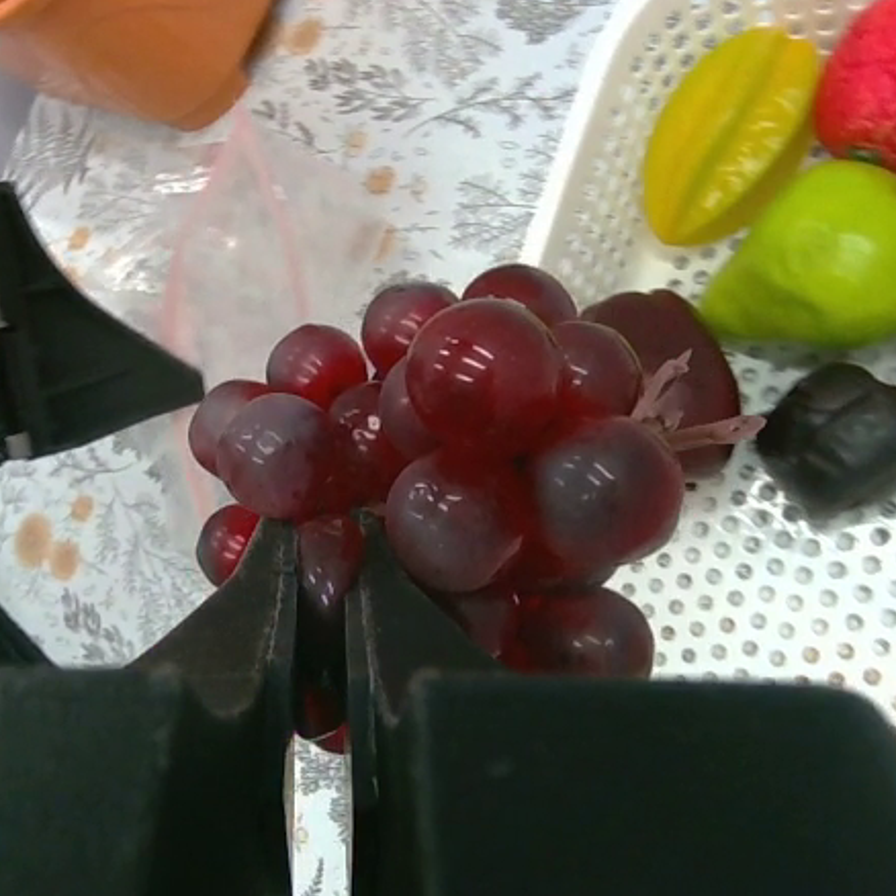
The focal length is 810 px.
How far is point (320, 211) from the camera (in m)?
0.512
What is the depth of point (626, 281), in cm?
38.4
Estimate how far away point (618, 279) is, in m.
0.379
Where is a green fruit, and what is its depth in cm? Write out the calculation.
Position in the image: (845, 262)
Endpoints: (766, 213), (890, 337)
Apparent span = √((890 - 766)² + (337 - 213)²) = 175 px
Actual span ≈ 6.4 cm
Depth = focal length × actual span / apparent span = 810 × 6.4 / 175 = 29.6 cm
